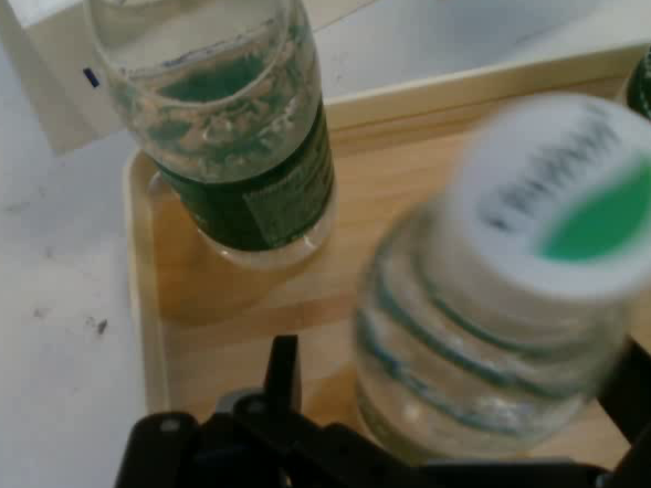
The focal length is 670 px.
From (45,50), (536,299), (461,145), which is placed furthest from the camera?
(461,145)

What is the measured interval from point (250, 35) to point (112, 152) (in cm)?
18.3

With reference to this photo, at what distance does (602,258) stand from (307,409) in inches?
7.76

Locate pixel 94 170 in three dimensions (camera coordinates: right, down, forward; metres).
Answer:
(-0.111, -0.036, 0.323)

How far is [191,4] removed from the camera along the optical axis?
0.491 ft

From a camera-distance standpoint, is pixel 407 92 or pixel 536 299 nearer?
pixel 536 299

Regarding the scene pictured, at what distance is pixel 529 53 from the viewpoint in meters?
0.33

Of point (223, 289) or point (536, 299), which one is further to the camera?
point (223, 289)

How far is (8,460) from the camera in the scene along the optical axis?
0.905 ft

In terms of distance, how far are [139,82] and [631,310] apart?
21.0cm

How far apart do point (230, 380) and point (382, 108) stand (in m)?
0.14

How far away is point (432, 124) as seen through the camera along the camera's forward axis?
1.021ft

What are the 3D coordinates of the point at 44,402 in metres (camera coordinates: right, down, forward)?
(-0.118, 0.067, 0.284)

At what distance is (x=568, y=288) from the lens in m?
0.09

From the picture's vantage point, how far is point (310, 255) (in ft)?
0.96

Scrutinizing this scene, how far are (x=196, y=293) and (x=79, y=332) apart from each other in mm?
54

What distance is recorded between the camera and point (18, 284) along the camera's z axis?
11.97 inches

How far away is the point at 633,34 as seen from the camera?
0.33 metres

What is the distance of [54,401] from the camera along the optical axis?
0.931ft

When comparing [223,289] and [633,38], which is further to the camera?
[633,38]

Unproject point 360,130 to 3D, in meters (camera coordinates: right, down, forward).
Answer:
(0.016, -0.053, 0.311)

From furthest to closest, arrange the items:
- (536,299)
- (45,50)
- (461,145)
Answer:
1. (461,145)
2. (45,50)
3. (536,299)
